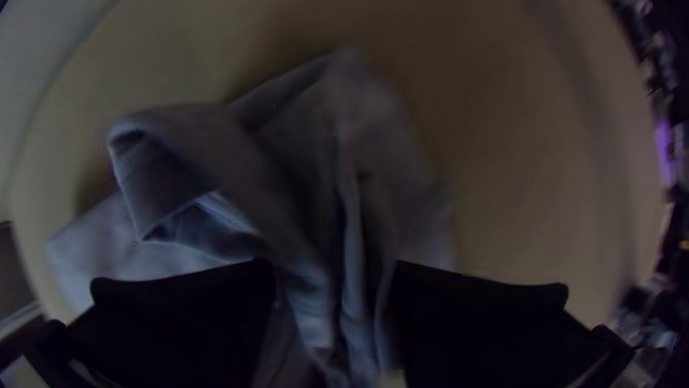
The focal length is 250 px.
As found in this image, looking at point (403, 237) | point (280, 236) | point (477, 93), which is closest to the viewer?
point (280, 236)

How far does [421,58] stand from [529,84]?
10.5cm

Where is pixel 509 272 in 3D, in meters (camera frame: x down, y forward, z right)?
(0.063, 0.164, 0.134)

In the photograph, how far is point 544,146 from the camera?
159mm

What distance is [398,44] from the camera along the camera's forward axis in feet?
0.491

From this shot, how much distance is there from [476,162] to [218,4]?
229 mm

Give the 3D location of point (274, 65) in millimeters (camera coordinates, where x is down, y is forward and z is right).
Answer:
(-84, 145, -44)

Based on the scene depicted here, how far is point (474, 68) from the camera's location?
15.3cm

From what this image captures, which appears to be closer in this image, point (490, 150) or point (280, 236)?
point (280, 236)

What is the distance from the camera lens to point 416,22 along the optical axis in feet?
0.491

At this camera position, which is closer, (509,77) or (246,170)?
(246,170)

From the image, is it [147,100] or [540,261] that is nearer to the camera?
[147,100]

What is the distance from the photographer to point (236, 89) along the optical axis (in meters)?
0.144

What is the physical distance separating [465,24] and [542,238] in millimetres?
188

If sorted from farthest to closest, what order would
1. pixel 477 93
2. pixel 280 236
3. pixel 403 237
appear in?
pixel 477 93
pixel 403 237
pixel 280 236

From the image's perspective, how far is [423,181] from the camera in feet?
0.449

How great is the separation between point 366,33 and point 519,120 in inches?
5.23

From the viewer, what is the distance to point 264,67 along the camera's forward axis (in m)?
0.145

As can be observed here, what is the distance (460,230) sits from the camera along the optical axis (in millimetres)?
157

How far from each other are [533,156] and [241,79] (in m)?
0.224

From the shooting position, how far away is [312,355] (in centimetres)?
11.6

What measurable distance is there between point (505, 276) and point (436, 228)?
0.091 meters

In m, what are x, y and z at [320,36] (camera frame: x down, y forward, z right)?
(-0.106, 0.146, -0.015)
